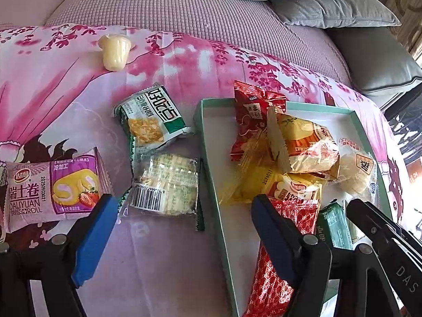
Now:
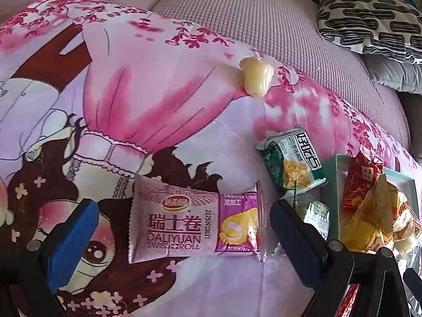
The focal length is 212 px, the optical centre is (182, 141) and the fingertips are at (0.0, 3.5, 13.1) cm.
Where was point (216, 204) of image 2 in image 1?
[48, 171]
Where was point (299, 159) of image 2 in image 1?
[150, 114]
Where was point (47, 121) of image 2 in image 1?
out of view
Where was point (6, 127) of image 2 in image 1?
out of view
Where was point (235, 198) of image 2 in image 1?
[63, 162]
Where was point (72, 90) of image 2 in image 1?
out of view
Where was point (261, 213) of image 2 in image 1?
[102, 174]
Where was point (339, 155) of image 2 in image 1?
[206, 100]
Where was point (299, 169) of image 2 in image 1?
[147, 124]
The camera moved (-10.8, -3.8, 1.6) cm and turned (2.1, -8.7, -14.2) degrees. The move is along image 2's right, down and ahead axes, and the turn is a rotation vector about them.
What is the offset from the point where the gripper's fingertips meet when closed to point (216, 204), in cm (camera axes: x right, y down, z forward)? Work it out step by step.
Match in image 1: (48, 171)
Lens distortion: too large to triangulate
Estimated depth ~ 13.7 cm
Right of the camera = (x - centre x) * depth / focal length = (216 - 182) * 13.7 / 212 = 2.2 cm
Down from the camera = (y - centre y) * depth / focal length = (204 - 141) * 13.7 / 212 = 4.1 cm
From the fingertips = (right, down, depth) - fingertips = (2.2, 4.1, 13.7) - (0.0, 3.5, 13.1) = (2.2, 0.6, 0.6) cm
Between the fingers? maybe
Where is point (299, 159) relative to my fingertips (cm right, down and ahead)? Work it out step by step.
Match in image 1: (150, 114)
Lens distortion: too large to triangulate
Estimated depth ~ 18.1 cm
Right of the camera ~ 11.2 cm
Down from the camera ~ 1.6 cm
From the fingertips = (right, down, depth) - fingertips = (11.2, 1.6, 18.1) - (0.0, 3.5, 13.1) = (11.2, -1.9, 5.0) cm
Between the fingers? no
